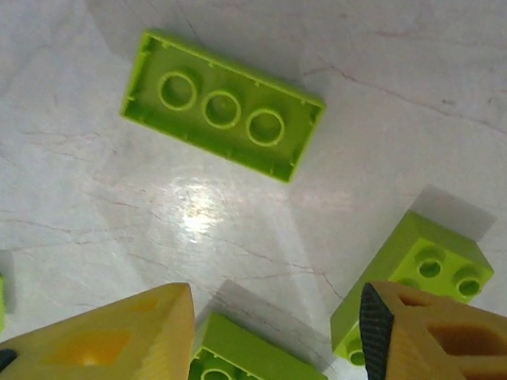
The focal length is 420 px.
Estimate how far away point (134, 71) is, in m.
0.136
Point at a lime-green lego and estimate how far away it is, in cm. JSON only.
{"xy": [189, 93], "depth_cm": 14.3}
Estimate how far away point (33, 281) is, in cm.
19.0
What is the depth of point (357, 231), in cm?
16.7
